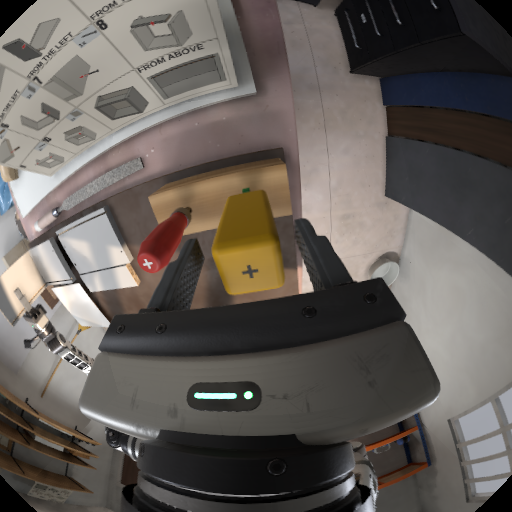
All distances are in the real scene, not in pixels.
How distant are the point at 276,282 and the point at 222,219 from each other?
62mm

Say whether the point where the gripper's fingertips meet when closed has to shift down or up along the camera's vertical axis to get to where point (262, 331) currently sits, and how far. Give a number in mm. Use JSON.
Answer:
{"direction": "down", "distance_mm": 34}

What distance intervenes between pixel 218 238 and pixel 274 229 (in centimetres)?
3.5

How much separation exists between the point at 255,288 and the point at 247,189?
119 mm

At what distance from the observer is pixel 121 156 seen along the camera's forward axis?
277 mm

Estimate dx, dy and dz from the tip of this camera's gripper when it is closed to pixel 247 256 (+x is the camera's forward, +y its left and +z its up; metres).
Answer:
(-0.034, -0.002, -0.013)

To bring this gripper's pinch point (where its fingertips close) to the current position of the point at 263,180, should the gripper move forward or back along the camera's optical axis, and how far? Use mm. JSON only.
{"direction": "forward", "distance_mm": 90}

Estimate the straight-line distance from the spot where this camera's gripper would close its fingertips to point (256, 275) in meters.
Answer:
0.036

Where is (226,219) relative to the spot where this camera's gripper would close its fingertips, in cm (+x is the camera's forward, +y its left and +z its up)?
(-0.6, 1.5, 1.4)

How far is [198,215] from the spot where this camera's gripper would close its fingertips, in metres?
0.142

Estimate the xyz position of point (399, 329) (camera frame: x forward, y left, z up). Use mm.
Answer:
(44, -40, -21)

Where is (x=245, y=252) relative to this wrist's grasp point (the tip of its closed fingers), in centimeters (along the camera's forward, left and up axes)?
(-3.6, -0.1, -1.0)

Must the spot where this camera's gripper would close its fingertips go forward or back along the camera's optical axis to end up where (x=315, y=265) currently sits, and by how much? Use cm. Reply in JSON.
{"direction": "back", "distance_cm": 5.5}

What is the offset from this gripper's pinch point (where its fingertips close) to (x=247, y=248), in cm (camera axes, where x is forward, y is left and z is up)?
(-3.7, -0.2, -0.8)

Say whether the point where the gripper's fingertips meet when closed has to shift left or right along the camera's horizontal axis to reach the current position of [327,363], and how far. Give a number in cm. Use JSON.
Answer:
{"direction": "right", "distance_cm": 2.4}

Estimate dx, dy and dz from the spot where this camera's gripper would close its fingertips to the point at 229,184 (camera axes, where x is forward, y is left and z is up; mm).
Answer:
(92, 27, 78)

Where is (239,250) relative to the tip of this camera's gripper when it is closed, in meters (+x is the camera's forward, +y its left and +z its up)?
(-0.036, 0.003, -0.009)

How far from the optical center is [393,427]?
4.033 ft

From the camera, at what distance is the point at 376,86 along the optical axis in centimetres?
78.1

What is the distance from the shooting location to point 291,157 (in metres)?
0.299
